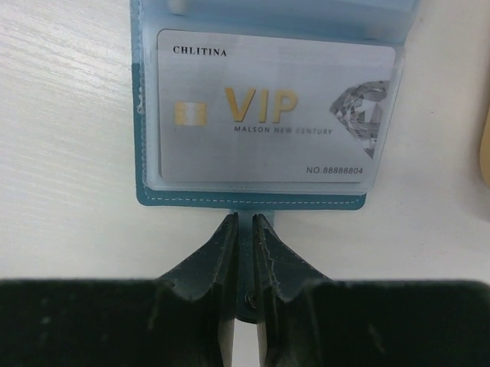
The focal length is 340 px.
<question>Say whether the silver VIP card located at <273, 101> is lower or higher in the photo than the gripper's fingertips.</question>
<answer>The silver VIP card located at <273, 101> is higher in the photo.</answer>
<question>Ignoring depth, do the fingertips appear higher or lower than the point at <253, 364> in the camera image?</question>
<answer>In the camera image, the fingertips appear higher than the point at <253, 364>.</answer>
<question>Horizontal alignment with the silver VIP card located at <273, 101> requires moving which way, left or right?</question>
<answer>Hmm, right.</answer>
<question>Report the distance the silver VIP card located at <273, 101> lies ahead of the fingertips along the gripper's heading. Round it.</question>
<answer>Around 2 cm to go.</answer>
